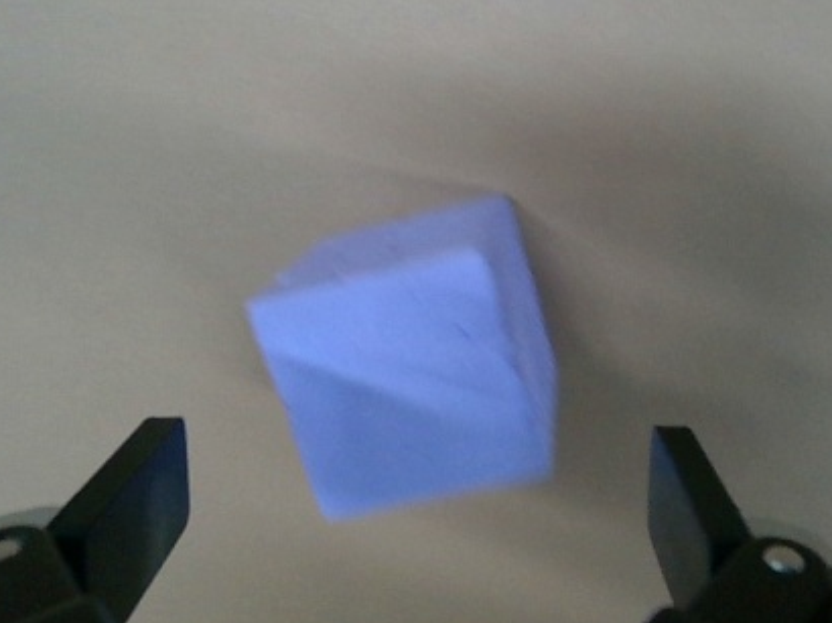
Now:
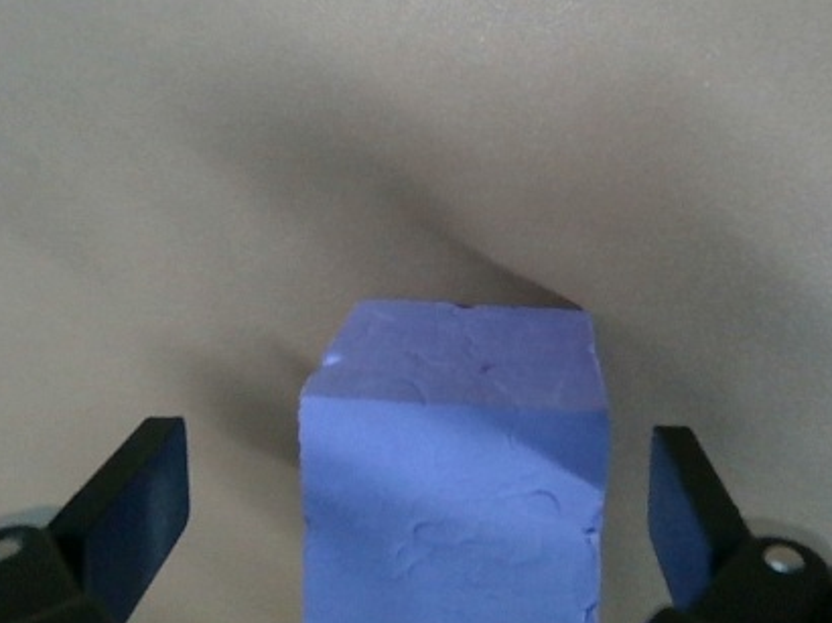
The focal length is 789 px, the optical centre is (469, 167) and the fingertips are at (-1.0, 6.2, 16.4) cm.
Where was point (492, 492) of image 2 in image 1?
[417, 341]
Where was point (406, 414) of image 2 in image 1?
[331, 300]
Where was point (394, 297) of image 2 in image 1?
[344, 232]
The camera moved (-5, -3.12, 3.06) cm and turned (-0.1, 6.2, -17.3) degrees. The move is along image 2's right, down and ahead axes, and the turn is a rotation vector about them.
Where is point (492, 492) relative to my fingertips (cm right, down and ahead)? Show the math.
In image 1: (417, 341)
Lens distortion: small
Without the rotation = (417, 341) rotated by (0.1, -6.2, 17.3) degrees = (281, 306)
Parallax in x = 281 - 492 = -211 px
Pixels from centre = 281 - 469 = -188 px
Depth = (focal length × move right - pixels from centre × move ahead) / parallax = (789 × (-5) - (-188) × 3.06) / (-211) = (-3945 - (-575.28)) / (-211) = -3369.72 / (-211) = 16.0 cm
Right of the camera = (x - centre x) × depth / focal length = (492 - 469) × 16.0 / 789 = 0.5 cm
Down from the camera = (y - centre y) × depth / focal length = (492 - 167) × 16.0 / 789 = 6.6 cm
From the fingertips = (right, down, depth) - fingertips = (0.5, 6.6, 16.0) - (-1.0, 6.2, 16.4) = (1.5, 0.4, -0.4) cm
If I closed now, would that point be between the fingertips? yes
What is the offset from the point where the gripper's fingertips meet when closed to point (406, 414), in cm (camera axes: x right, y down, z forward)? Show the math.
In image 1: (331, 300)
Lens distortion: small
Without the rotation = (331, 300) rotated by (0.1, -6.2, 17.3) degrees = (208, 241)
Parallax in x = 208 - 406 = -198 px
Pixels from centre = 208 - 469 = -261 px
Depth = (focal length × move right - pixels from centre × move ahead) / parallax = (789 × (-5) - (-261) × 3.06) / (-198) = (-3945 - (-798.66)) / (-198) = -3146.34 / (-198) = 15.9 cm
Right of the camera = (x - centre x) × depth / focal length = (406 - 469) × 15.9 / 789 = -1.3 cm
Down from the camera = (y - centre y) × depth / focal length = (414 - 167) × 15.9 / 789 = 5.0 cm
From the fingertips = (right, down, depth) - fingertips = (-1.3, 5.0, 15.9) - (-1.0, 6.2, 16.4) = (-0.3, -1.2, -0.5) cm
If I closed now, would that point be between the fingertips? maybe
